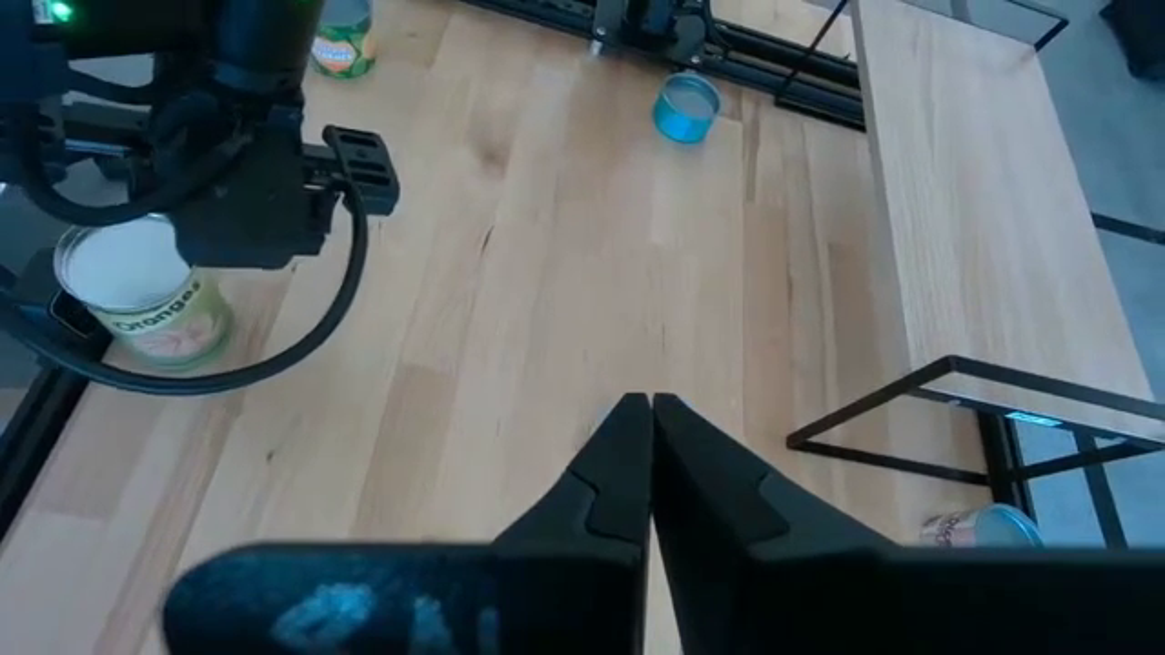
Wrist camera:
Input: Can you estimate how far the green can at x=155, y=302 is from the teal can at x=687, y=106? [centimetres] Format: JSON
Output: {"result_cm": 48.6}
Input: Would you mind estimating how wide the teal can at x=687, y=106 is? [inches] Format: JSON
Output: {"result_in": 2.4}
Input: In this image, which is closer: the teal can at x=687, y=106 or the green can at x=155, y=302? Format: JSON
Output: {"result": "green can"}
